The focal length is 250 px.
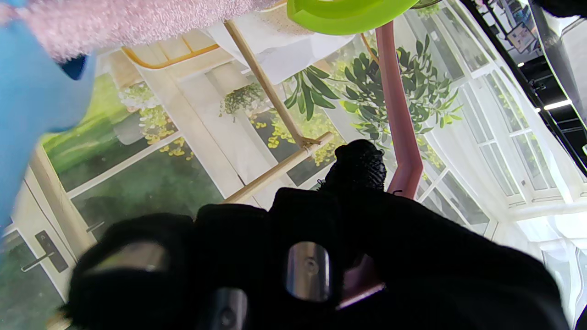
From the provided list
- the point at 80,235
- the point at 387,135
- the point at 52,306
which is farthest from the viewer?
the point at 387,135

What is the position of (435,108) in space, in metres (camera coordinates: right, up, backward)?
(0.411, 0.158, -0.677)

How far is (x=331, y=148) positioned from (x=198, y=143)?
29.3 centimetres

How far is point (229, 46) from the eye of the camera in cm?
57.0

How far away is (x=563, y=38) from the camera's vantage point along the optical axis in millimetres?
1050

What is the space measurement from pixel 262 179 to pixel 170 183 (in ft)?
0.79

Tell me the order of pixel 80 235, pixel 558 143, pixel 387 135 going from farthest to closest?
1. pixel 558 143
2. pixel 387 135
3. pixel 80 235

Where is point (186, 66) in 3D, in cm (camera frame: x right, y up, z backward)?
(-20.6, 21.1, -52.9)

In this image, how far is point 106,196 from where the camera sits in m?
0.45

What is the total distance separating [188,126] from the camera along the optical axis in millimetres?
499

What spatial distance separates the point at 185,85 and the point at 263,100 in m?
0.17

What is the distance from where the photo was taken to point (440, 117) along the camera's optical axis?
2.232ft

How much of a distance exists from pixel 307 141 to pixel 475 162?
0.60 m

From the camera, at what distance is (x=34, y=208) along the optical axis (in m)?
0.42

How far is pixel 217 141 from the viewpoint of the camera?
0.51m

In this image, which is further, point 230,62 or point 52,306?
point 230,62

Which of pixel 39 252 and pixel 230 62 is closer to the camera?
pixel 39 252

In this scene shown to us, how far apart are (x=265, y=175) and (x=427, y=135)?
21.27 inches

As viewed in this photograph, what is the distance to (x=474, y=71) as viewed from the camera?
69.5 centimetres

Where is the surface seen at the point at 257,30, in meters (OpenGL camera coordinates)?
(-0.063, 0.322, -0.594)

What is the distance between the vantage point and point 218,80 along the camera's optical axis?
21.26 inches

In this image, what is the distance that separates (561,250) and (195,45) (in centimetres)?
113.7

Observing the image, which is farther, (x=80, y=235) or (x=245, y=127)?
(x=245, y=127)
